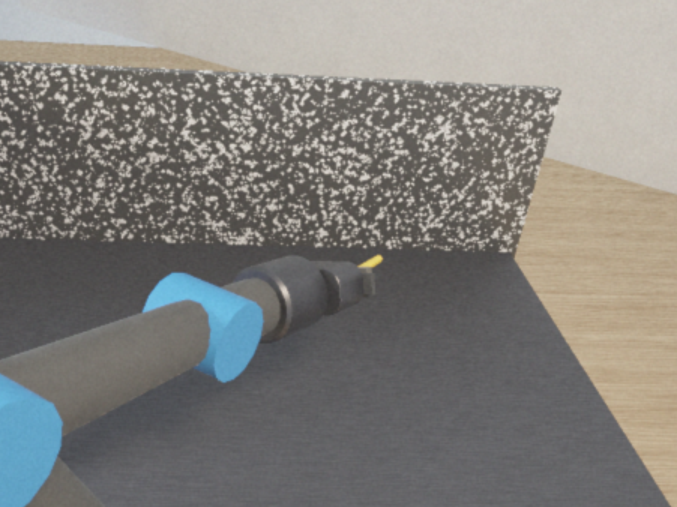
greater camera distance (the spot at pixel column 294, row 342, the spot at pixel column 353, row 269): the spot at pixel column 294, row 342
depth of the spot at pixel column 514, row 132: 116.5 centimeters
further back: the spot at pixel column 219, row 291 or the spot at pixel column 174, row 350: the spot at pixel column 219, row 291
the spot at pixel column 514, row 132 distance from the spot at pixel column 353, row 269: 62.8 centimeters
